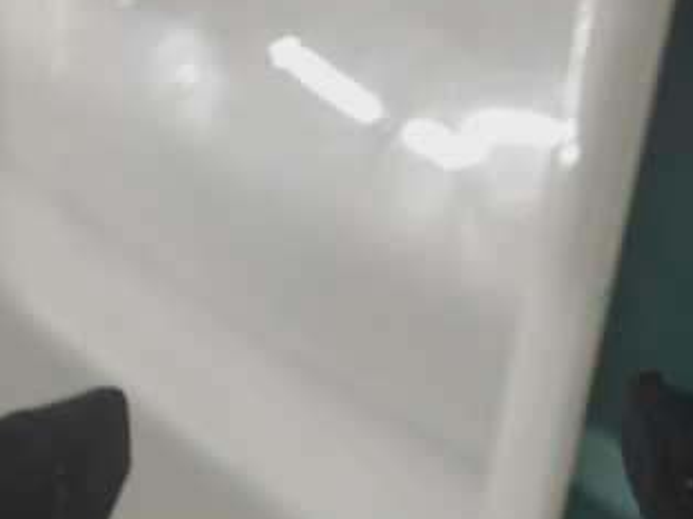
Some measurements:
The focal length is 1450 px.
**Question:** Check: the surface at (243, 139) nearer than 20 cm to camera? True or false?
**Answer:** False.

**Question:** Which one is closer to the lens, the surface at (366, 214) or the surface at (602, 168), in this image?
**Answer:** The surface at (602, 168).

**Question:** Which is at a greater distance from the camera, the surface at (667, 270) or the surface at (342, 511)?
**Answer:** The surface at (342, 511).

**Question:** Check: the surface at (368, 152) nearer than 40 cm to camera? True or false?
**Answer:** True.

**Question:** how far is it the surface at (518, 23) to the surface at (368, 152)
**Answer:** 4.5 cm.

**Question:** Need depth of the surface at (518, 23) from the camera.
**Answer:** 23.8 cm.

